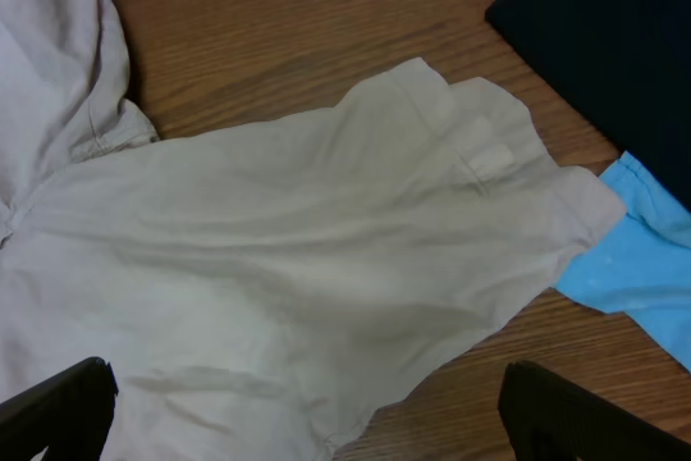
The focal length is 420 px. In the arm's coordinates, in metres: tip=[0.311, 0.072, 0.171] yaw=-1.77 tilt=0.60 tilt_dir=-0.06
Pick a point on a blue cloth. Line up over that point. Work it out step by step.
Blue cloth: pixel (648, 274)
Spot straight below the gripper: (334, 327)
Error right in the image ≈ 0.194 m
Error up in the image ≈ 0.034 m
Image right, in the arm's axes = (cos(yaw), sin(yaw)) = (cos(-1.77), sin(-1.77)) = (-0.198, -0.980)
Image up, in the arm's axes = (-sin(yaw), cos(yaw)) = (0.980, -0.198)
Move = error right · image right + error up · image up = 0.194 · (-0.198, -0.980) + 0.034 · (0.980, -0.198) = (-0.005, -0.197) m
Goal = tip + move = (0.311, 0.072) + (-0.005, -0.197) = (0.306, -0.125) m
Length of the move = √((-0.005)² + (-0.197)²) = 0.197 m
Lined up before the move (within 0.02 m)? 0.197 ≥ 0.02, so no
